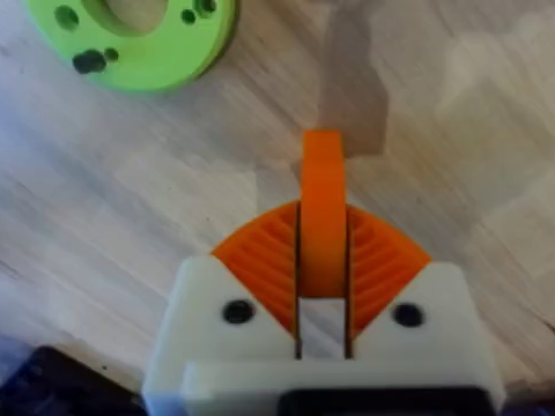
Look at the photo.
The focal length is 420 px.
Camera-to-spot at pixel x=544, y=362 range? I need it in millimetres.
304 millimeters

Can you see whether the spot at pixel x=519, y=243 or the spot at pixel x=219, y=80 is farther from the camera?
The spot at pixel x=519, y=243

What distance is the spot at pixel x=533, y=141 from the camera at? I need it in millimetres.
219 millimeters

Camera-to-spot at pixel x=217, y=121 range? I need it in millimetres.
229 millimeters

